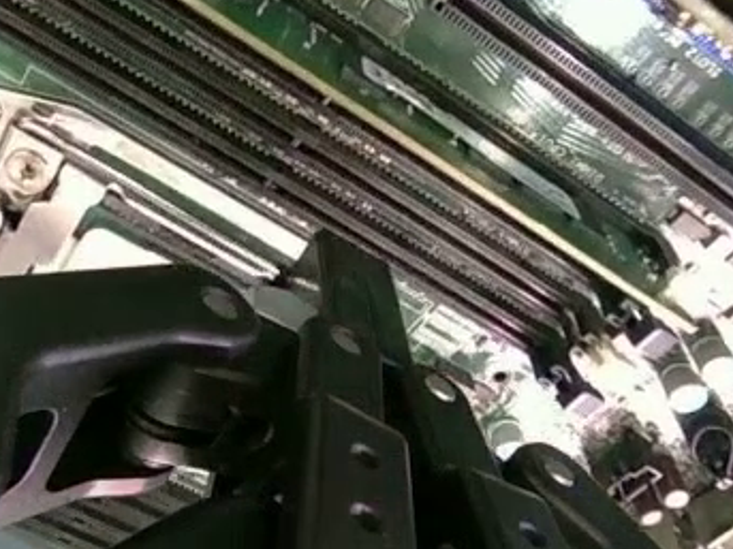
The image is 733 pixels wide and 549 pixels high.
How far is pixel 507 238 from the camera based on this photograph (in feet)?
0.59

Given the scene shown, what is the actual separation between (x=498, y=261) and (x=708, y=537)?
0.09m

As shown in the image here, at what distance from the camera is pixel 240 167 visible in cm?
16.7

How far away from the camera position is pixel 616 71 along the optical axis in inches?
6.38

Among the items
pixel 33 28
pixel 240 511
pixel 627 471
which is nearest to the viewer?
pixel 240 511

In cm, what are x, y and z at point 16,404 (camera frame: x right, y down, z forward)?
(-3.3, 1.2, 7.7)

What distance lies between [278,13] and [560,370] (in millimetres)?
94

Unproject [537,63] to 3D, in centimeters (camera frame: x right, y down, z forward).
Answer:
(2.9, -3.6, 15.1)

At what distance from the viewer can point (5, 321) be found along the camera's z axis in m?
0.09

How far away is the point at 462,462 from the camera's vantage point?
10.7 centimetres

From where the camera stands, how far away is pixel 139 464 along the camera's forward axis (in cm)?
10.5

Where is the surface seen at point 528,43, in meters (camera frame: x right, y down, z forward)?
(0.027, -0.038, 0.149)

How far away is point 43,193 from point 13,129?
1.4 centimetres

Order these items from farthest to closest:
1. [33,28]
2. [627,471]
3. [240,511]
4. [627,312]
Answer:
[627,471]
[627,312]
[33,28]
[240,511]

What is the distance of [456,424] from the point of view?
117 millimetres

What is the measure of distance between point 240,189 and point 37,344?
0.09m

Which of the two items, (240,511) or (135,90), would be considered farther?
(135,90)

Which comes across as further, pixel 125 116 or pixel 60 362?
pixel 125 116

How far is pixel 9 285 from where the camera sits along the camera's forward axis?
9.1cm

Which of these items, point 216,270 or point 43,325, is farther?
point 216,270

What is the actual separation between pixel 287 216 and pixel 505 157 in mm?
46

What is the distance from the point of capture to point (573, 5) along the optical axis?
0.16 metres

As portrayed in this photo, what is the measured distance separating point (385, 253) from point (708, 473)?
10.4cm
